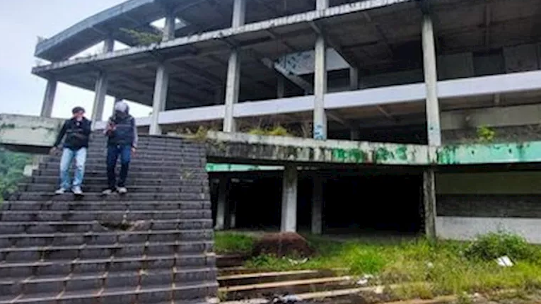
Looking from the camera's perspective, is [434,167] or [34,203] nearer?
[34,203]

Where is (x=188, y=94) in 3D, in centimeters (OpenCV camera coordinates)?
(-495, -356, 2414)

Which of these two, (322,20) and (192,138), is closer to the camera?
(192,138)

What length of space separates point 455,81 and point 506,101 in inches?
96.6

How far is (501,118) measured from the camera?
39.4 feet

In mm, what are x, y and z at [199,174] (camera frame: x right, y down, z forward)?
(-1245, 463, 6729)

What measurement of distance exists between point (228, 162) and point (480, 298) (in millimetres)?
6833

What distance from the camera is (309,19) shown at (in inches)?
556

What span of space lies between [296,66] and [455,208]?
34.3ft

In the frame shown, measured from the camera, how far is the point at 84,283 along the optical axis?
3.89 m

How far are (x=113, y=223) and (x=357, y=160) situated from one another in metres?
5.96

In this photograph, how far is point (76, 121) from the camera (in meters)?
6.00

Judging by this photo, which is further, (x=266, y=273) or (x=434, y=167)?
(x=434, y=167)

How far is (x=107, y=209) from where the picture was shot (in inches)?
210

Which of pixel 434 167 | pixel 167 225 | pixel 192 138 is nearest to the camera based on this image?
pixel 167 225

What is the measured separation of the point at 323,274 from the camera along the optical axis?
268 inches

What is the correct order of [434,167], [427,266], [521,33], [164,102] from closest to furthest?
[427,266] < [434,167] < [521,33] < [164,102]

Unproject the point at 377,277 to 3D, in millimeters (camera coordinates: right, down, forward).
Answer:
(2066, 2426, 6134)

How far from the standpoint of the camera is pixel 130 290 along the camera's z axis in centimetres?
379

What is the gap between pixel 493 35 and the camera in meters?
13.4

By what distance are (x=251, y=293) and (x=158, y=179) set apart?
8.36 feet

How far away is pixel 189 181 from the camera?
6.49 meters

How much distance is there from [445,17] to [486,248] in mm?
9591
